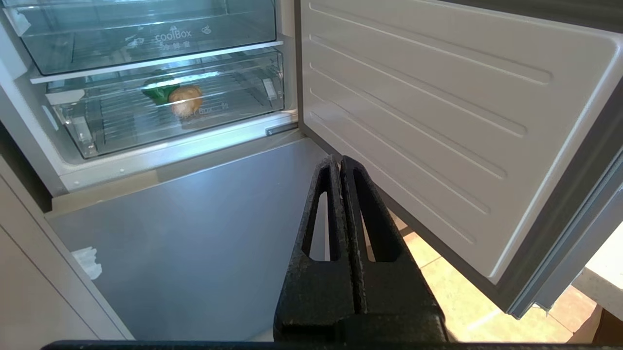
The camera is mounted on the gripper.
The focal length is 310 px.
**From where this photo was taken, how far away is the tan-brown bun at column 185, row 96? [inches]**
27.1

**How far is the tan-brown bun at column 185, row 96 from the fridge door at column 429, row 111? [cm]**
51.6

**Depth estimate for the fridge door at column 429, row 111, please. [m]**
0.415

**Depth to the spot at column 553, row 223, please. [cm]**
32.3

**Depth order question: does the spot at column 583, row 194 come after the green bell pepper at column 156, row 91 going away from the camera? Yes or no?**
No

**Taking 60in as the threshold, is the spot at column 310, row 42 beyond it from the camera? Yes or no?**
No

